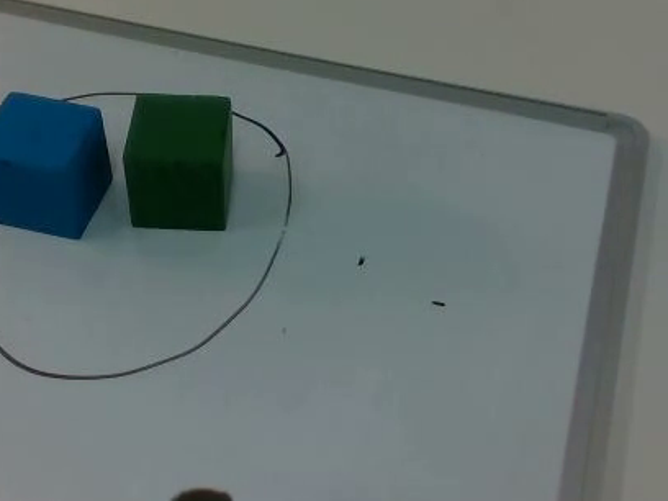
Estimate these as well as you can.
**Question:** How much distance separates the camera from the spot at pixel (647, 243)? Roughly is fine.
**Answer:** It's roughly 53 cm from the lens.

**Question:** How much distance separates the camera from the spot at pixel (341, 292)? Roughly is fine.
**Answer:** It's roughly 49 cm from the lens.

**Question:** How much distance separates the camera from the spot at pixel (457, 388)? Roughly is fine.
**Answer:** It's roughly 45 cm from the lens.

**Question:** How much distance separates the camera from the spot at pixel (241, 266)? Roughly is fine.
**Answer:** It's roughly 50 cm from the lens.

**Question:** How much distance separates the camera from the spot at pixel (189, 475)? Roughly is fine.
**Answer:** It's roughly 41 cm from the lens.

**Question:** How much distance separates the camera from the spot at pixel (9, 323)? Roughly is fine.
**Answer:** It's roughly 47 cm from the lens.

